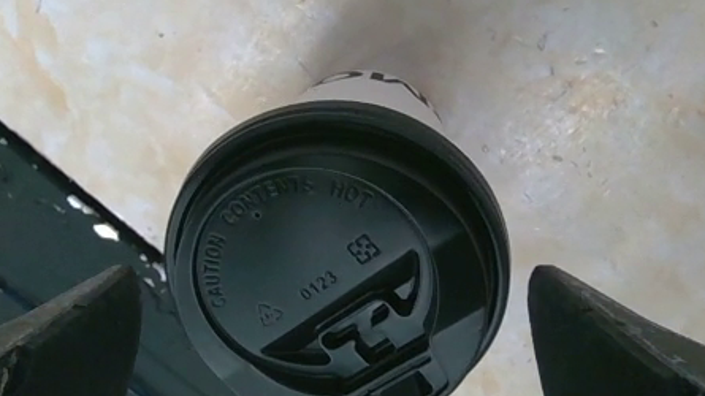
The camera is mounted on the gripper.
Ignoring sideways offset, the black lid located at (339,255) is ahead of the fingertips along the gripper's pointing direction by 0.4 in.
